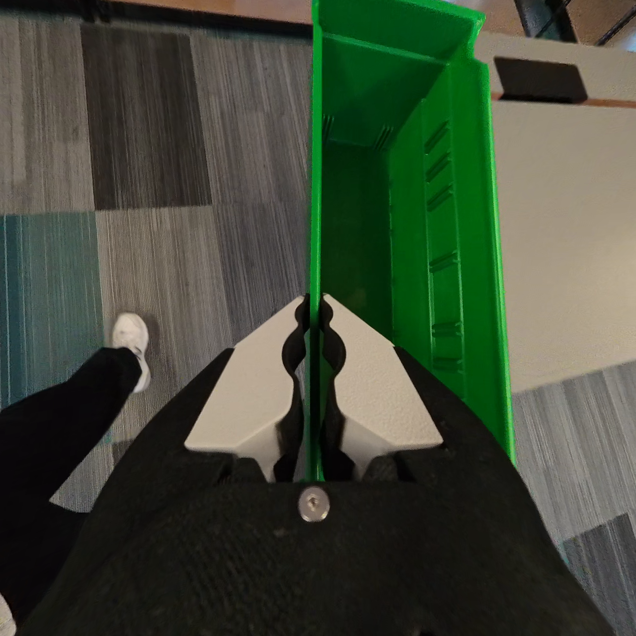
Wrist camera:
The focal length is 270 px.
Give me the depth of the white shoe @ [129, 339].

Depth: 978 mm.

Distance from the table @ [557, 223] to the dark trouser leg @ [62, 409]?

Roughly 1011 mm in a straight line.

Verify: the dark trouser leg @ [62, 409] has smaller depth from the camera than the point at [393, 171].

Nope.

